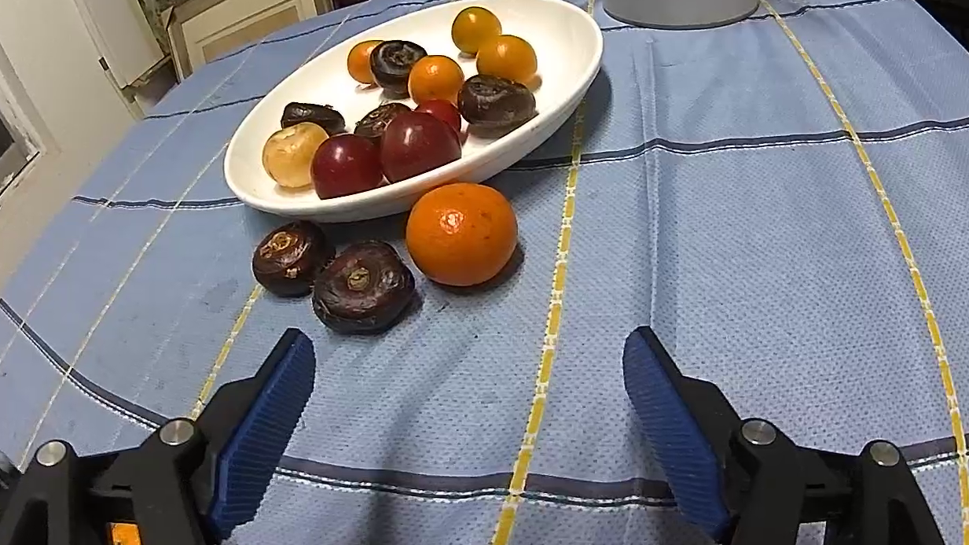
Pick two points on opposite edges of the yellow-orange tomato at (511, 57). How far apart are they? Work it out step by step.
Real span ≈ 3.6 cm
Edges: (480, 50), (537, 64)
Span in the image = √((537 - 480)² + (64 - 50)²) = 59 px
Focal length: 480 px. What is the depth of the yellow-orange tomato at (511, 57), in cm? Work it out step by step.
Depth = focal length × real span / span in the image = 480 × 3.6 / 59 = 29.3 cm
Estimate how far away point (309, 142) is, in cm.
26.8
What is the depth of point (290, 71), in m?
0.501
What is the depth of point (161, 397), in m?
0.200
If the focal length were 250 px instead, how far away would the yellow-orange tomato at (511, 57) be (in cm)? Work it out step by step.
Depth = focal length × real span / span in the image = 250 × 3.6 / 59 = 15.3 cm
